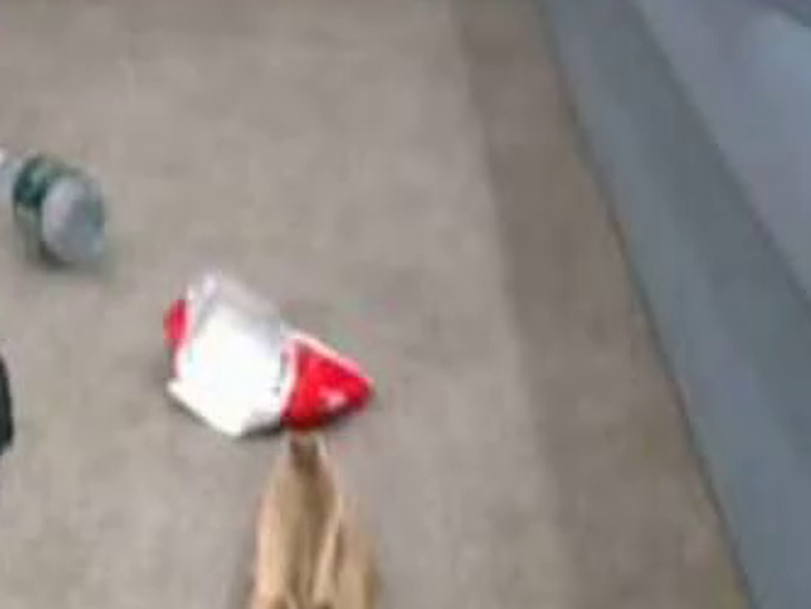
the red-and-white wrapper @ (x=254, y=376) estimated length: 13.9 cm
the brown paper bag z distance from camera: 69.8 cm
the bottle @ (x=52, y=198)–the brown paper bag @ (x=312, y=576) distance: 45.0 cm
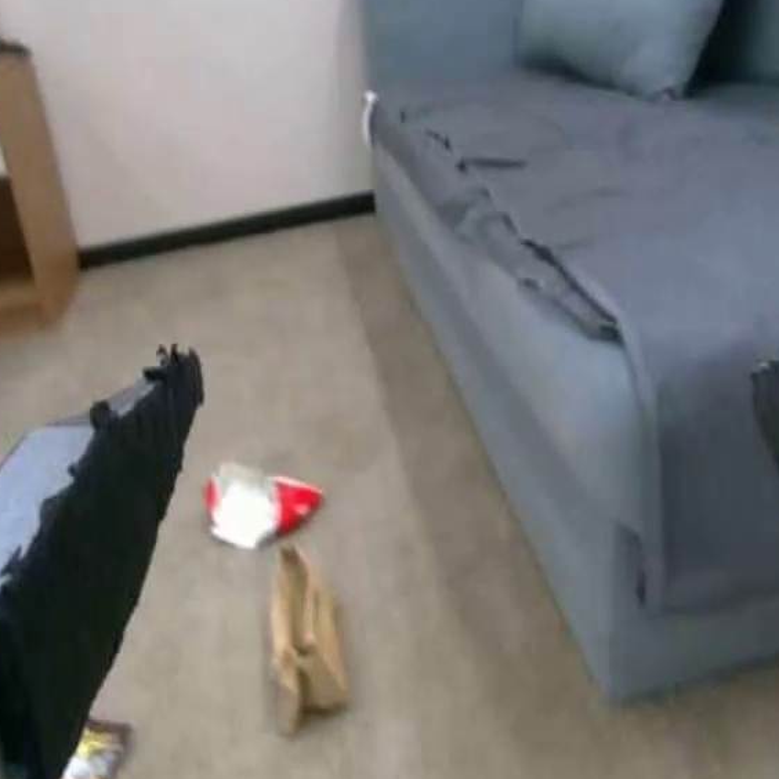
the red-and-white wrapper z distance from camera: 92.8 cm
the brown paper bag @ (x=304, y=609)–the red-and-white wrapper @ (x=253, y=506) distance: 21.0 cm
